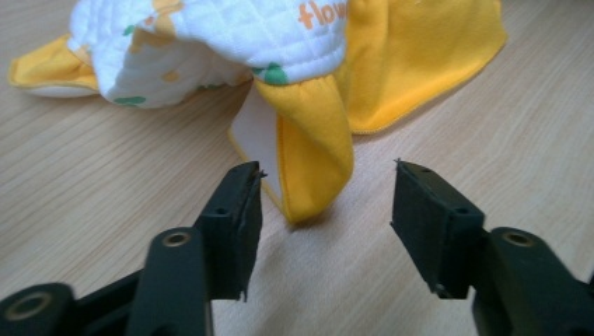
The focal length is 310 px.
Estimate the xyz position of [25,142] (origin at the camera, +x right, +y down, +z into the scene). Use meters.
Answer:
(-0.146, -0.014, 0.163)

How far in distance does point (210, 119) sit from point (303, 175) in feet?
0.23

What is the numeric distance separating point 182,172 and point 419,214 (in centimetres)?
11.4

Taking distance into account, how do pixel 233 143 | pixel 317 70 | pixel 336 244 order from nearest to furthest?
pixel 317 70, pixel 336 244, pixel 233 143

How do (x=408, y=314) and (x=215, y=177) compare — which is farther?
(x=215, y=177)

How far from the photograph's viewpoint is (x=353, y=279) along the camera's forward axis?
12.7 cm

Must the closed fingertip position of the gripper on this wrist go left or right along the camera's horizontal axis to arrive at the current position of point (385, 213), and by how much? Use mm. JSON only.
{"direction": "right", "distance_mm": 31}

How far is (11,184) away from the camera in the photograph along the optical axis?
15.1 cm

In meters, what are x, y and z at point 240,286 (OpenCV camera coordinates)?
(-0.014, 0.029, 0.074)

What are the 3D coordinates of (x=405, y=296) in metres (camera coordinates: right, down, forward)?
(0.044, 0.052, 0.123)

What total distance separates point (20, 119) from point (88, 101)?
1.46 inches

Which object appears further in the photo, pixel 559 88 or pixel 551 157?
pixel 559 88

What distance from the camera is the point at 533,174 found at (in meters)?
0.15

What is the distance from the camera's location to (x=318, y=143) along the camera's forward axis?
0.364 feet

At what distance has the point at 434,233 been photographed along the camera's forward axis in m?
0.07

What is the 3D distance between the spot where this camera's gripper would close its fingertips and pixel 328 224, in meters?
0.03

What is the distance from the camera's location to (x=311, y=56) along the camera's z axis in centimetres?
9.9

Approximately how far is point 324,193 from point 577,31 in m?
0.21

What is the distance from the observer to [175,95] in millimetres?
152

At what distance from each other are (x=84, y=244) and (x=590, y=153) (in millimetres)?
248

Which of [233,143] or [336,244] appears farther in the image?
[233,143]

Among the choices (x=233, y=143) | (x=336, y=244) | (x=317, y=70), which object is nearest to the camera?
(x=317, y=70)

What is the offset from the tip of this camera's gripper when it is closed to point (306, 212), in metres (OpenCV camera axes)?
(-0.006, 0.012, 0.018)

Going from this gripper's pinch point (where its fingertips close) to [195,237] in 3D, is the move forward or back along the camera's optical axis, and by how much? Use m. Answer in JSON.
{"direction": "back", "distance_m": 0.047}

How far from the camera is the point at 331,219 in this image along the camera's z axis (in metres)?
0.14

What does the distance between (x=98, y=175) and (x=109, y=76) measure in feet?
0.16

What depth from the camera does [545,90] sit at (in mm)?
173
